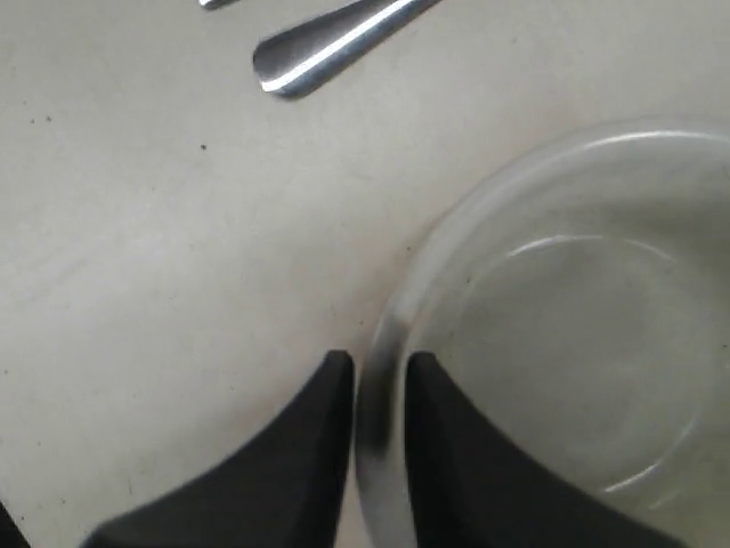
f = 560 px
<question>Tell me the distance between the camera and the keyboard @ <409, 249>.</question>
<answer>Not in the image.</answer>
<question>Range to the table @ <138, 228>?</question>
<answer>169 mm.</answer>
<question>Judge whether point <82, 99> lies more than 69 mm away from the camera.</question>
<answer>Yes.</answer>
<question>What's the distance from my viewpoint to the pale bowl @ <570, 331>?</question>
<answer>174 mm.</answer>
